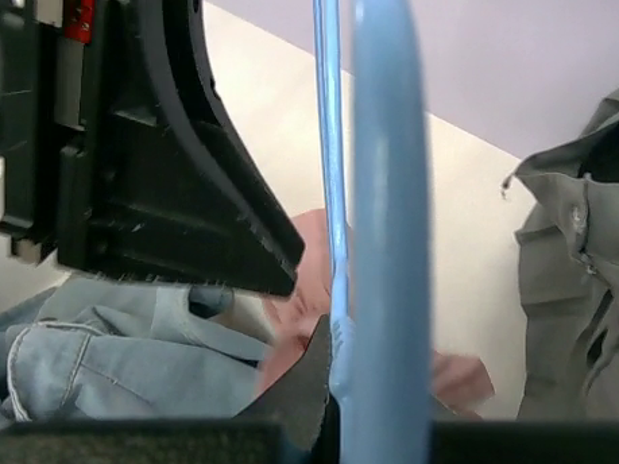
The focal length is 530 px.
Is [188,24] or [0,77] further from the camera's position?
[188,24]

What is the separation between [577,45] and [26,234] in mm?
571

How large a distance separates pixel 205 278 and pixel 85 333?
209 millimetres

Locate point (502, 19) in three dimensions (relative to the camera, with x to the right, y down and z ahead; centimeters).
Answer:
(21.9, -24.1, 59.3)

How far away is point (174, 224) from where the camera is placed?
0.201 metres

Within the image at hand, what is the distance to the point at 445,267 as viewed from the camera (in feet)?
2.012

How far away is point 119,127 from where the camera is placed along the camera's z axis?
7.01 inches

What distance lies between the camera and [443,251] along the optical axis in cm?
62.6

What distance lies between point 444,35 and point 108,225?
0.575 meters

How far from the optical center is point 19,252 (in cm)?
18.7

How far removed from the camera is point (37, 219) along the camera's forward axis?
0.608ft

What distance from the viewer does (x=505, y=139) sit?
0.703m

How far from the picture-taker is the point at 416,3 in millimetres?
654

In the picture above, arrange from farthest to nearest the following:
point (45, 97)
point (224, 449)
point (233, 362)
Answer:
point (233, 362) > point (45, 97) > point (224, 449)

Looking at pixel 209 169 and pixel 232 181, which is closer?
pixel 209 169

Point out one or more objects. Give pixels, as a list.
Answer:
- thin light-blue wire hanger (383, 200)

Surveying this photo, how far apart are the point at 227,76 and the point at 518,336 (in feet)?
1.837

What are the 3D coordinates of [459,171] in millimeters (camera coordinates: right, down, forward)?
(201, -80, 699)
